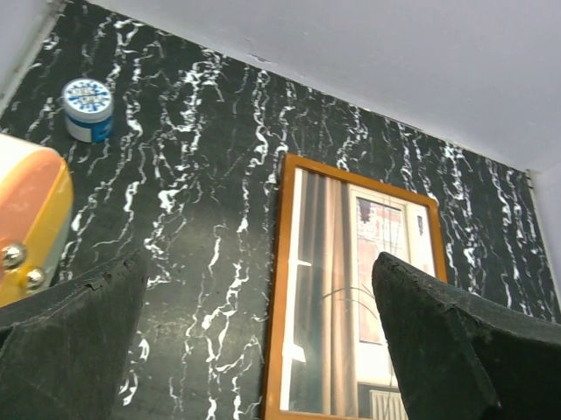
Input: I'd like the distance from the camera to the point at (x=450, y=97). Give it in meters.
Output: 0.834 m
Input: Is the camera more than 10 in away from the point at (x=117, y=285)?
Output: nope
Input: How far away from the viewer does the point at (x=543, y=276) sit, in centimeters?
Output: 84.9 cm
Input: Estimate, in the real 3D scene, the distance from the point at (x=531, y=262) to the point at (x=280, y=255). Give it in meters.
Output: 0.614 m
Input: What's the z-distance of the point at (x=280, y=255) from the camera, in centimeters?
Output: 59.9 cm
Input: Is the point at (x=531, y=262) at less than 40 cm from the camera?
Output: nope
